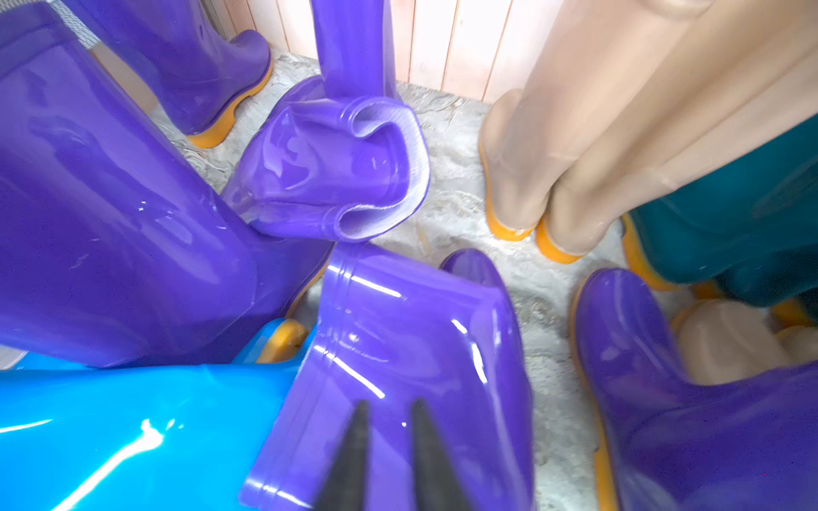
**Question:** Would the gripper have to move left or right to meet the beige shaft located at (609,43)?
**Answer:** Right

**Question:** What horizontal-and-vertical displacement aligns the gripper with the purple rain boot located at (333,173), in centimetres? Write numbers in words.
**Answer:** Left five centimetres; up three centimetres

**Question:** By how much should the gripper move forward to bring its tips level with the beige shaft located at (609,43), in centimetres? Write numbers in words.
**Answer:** Fifteen centimetres

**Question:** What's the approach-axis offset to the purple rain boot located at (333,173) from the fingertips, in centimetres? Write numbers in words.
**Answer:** Nineteen centimetres

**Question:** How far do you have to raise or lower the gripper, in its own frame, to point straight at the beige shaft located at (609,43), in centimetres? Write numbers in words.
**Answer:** Up twelve centimetres

